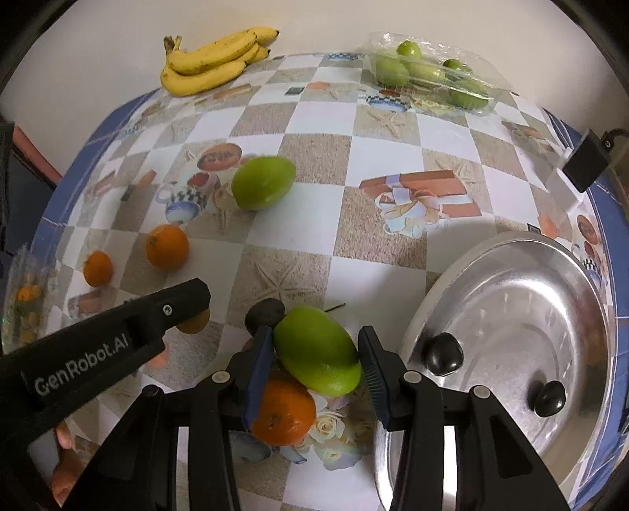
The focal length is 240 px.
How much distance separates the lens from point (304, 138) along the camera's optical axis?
0.676ft

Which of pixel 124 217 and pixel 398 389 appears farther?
pixel 124 217

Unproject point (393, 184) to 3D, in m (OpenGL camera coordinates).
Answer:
(0.065, 0.070, -0.178)

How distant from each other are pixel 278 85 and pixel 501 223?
1.022 ft

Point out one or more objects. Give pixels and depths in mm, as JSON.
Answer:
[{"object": "green mango", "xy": [317, 350], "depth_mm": 110}, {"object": "dark fruit", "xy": [264, 313], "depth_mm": 139}, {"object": "steel plate", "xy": [511, 307], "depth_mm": 134}, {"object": "orange", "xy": [284, 411], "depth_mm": 107}]

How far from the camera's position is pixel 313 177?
190mm

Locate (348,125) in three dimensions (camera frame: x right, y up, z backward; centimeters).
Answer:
(3.4, 14.4, -20.6)

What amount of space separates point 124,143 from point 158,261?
0.32 metres

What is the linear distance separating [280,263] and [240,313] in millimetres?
45

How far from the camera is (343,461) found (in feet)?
0.39

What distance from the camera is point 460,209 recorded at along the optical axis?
166mm

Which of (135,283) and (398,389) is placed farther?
(135,283)

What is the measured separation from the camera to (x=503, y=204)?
16.3 centimetres

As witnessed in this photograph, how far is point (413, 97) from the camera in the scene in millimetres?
219

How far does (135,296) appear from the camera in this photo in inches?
6.93

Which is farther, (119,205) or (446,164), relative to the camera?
(119,205)

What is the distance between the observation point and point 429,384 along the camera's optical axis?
6.9cm

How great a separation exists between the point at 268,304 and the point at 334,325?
0.147 feet
